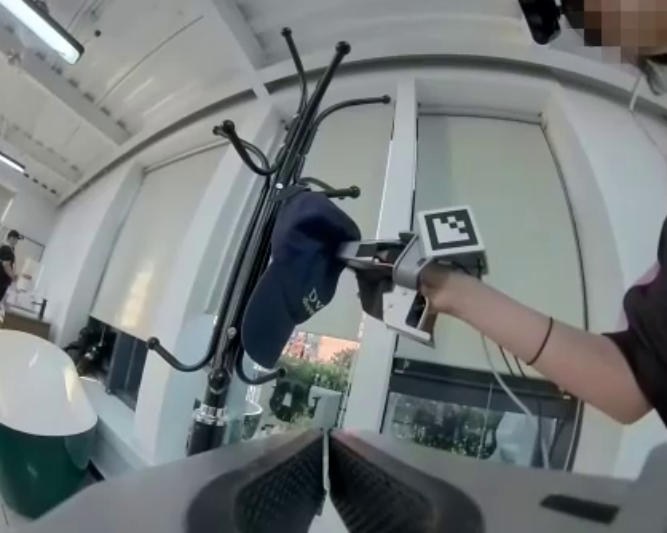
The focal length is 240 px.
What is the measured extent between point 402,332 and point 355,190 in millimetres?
260

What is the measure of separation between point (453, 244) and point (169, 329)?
1.20 m

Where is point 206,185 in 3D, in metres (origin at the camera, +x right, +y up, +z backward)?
(-0.948, 0.636, -1.689)

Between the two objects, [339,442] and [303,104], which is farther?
[303,104]

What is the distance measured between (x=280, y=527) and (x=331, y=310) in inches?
33.48

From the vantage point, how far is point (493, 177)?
3.383 feet

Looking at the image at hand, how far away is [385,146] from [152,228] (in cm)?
186.7

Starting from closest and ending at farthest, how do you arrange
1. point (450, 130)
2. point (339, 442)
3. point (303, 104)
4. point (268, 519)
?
point (268, 519) < point (339, 442) < point (303, 104) < point (450, 130)

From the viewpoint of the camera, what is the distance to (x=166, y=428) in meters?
0.82

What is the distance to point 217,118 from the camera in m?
1.80

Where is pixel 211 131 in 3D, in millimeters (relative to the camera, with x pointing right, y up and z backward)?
(-1028, 1199, -1858)

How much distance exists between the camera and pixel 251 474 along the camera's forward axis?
5.4 centimetres

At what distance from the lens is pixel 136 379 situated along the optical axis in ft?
4.54

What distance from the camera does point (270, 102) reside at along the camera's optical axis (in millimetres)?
1568

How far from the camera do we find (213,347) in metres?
0.31

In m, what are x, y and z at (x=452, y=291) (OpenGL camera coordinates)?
(0.136, -0.025, -0.260)

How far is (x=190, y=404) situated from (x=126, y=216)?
2.21 m

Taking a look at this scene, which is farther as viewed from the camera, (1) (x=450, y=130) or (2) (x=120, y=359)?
(2) (x=120, y=359)

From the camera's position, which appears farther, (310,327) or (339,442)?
(310,327)

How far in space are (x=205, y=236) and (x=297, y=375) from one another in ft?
2.76

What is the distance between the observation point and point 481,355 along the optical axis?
76.0 centimetres

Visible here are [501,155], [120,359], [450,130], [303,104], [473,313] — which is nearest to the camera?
[473,313]

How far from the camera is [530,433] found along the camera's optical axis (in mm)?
649
